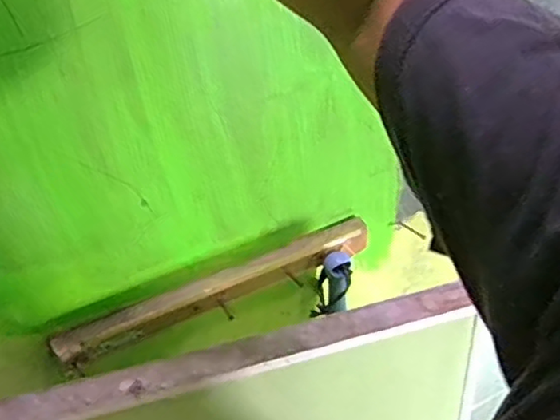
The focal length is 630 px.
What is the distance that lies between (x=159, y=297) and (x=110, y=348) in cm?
7.7

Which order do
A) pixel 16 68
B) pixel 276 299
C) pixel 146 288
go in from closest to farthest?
1. pixel 16 68
2. pixel 146 288
3. pixel 276 299

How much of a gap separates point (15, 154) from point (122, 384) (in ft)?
0.762

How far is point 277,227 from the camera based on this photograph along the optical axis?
2.495ft

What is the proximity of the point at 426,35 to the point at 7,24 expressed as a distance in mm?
351

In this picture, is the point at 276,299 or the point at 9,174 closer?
the point at 9,174

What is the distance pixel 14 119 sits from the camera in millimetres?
534

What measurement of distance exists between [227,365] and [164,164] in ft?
0.678

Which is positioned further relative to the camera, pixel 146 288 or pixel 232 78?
pixel 146 288

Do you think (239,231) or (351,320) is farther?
(239,231)

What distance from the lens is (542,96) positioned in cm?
27.6

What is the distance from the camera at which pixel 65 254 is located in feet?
2.083

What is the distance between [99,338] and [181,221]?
0.154 m

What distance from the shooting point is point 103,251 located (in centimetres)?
65.4

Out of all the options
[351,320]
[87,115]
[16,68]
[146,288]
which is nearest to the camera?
[16,68]

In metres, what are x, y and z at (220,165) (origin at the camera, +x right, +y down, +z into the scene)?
(-0.063, -0.047, 0.664)

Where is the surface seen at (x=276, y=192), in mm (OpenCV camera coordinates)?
(-5, -20, 728)

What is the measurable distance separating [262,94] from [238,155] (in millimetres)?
70

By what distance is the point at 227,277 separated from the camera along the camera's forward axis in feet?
2.434

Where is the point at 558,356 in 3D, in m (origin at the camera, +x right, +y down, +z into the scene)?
(0.134, 0.071, 0.311)

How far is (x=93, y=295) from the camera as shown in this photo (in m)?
0.679

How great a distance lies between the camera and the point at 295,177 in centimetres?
73.0

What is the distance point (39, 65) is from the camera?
1.708 feet
